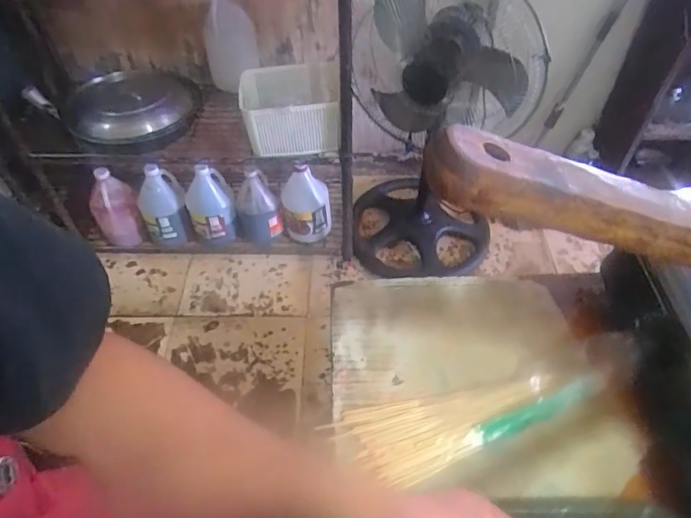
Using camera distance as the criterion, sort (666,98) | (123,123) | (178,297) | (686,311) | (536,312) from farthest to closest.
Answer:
(178,297)
(666,98)
(123,123)
(536,312)
(686,311)

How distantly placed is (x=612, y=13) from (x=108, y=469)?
1.603 m

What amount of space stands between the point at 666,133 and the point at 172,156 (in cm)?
148.7

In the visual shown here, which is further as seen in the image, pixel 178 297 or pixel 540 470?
pixel 178 297

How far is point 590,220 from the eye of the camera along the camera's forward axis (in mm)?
204

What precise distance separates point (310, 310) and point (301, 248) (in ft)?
0.918

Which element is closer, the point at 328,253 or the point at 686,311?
the point at 686,311

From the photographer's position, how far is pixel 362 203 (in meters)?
1.962

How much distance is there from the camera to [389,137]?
1.947m

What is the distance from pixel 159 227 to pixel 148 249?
107 mm

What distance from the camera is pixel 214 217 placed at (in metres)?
1.656

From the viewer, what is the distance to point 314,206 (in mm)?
1602

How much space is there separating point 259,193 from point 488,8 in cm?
88.9

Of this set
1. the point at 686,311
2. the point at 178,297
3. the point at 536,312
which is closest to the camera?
the point at 686,311

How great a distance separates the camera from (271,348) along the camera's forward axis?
1.521m

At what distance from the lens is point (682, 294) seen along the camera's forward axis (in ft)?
1.626

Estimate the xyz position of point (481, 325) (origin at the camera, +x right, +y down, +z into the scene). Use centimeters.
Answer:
(16.2, 8.0, 59.9)

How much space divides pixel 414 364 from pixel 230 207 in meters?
1.208

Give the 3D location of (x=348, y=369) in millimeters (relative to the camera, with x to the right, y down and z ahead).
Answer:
(3, 124, 566)

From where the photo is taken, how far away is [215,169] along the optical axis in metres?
1.581

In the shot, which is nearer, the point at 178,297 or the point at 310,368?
the point at 310,368

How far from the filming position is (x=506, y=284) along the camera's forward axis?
2.064 ft

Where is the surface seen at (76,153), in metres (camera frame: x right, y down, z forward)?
(-0.783, -0.308, 1.463)
